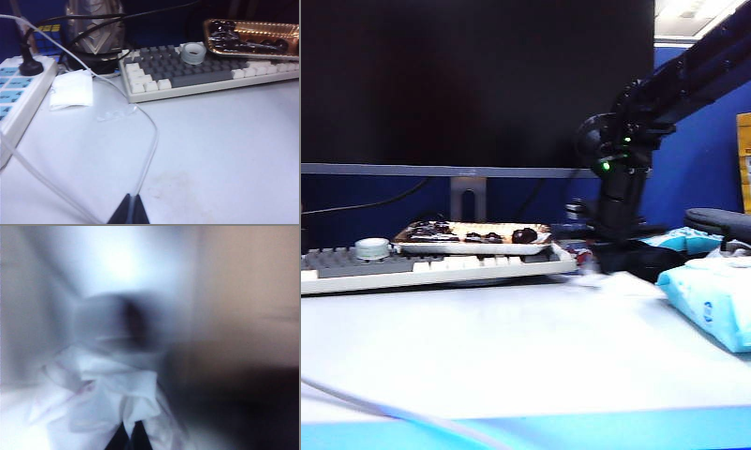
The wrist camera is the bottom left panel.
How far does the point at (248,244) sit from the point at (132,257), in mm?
About 52 mm apart.
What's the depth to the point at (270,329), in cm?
9.7 cm or so.
